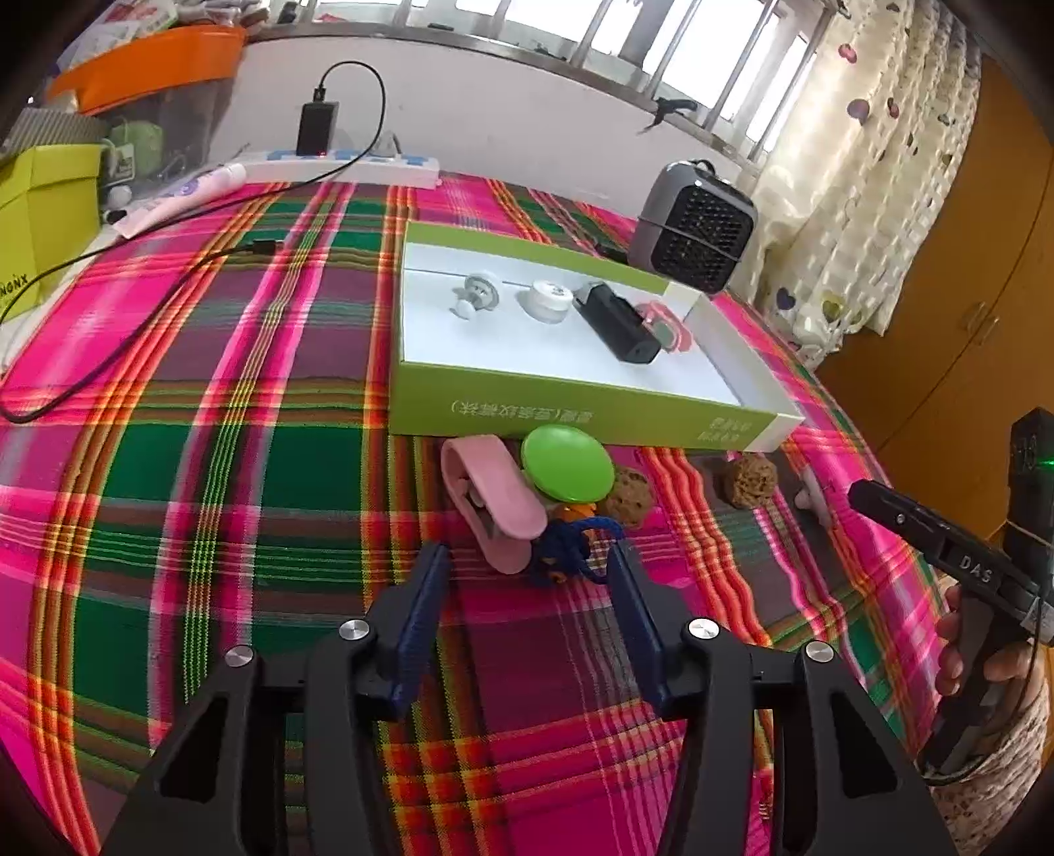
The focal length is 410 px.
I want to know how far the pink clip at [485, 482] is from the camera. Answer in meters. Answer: It's about 0.13 m away.
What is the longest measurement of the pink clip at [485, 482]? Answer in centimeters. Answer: 5 cm end to end.
